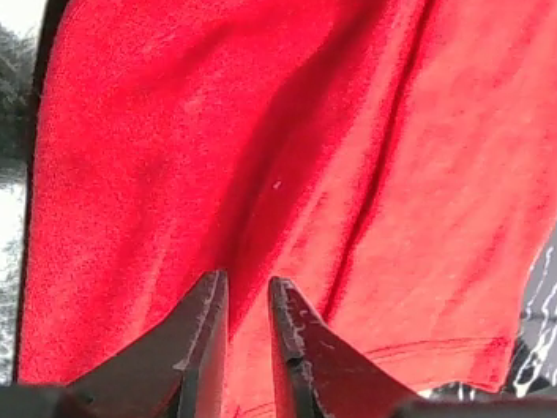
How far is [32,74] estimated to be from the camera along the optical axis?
0.501ft

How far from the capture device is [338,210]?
0.757ft

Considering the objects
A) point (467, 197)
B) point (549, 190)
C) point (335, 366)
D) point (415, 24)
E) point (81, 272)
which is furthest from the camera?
point (549, 190)

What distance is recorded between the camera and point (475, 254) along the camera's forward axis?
0.945ft

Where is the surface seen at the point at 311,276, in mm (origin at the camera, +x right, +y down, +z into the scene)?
(12, 26, 236)

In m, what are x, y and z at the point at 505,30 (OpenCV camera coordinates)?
(0.087, -0.068, 0.239)

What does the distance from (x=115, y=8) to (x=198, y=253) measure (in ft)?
0.275

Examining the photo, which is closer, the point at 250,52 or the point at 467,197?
the point at 250,52

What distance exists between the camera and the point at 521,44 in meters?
0.247

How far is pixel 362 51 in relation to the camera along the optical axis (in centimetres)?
19.1

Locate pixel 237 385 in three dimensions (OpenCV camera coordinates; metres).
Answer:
(-0.015, 0.066, 0.230)

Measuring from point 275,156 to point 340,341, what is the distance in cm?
10.6

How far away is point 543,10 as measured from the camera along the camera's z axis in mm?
245

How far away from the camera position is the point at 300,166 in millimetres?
194

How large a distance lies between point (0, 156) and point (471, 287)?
0.724 feet

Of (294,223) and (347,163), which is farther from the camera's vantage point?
(347,163)

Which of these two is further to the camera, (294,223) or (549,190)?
(549,190)

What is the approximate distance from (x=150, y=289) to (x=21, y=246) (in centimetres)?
4.3

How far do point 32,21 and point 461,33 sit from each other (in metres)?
0.150

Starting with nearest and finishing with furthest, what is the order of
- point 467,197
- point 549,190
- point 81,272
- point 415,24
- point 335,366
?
point 335,366, point 81,272, point 415,24, point 467,197, point 549,190

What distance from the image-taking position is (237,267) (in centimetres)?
20.4

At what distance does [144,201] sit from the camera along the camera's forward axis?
0.184m
